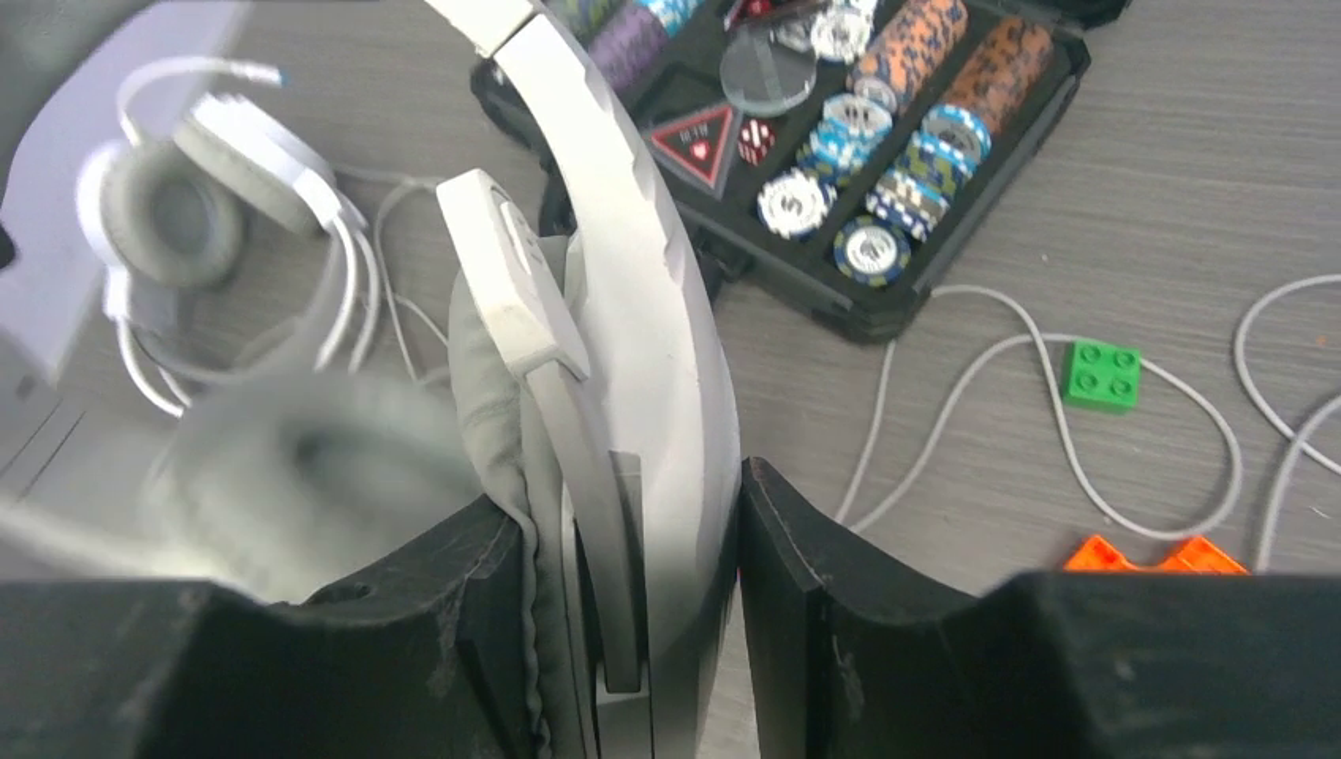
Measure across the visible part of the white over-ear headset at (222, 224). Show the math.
Physical span ≈ 16.7 cm
Edge pixels: (101, 259), (338, 192)
Apparent span = √((338 − 101)² + (259 − 192)²) = 246 px
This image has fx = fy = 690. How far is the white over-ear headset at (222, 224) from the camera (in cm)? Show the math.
Distance from the camera = focal length × physical span ÷ apparent span = 690 × 16.7 ÷ 246 = 46.8 cm
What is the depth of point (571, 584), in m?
0.101
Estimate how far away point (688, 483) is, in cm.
10.5
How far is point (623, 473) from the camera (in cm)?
10.2
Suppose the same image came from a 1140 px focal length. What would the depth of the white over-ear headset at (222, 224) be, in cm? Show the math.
Distance from the camera = focal length × physical span ÷ apparent span = 1140 × 16.7 ÷ 246 = 77.4 cm
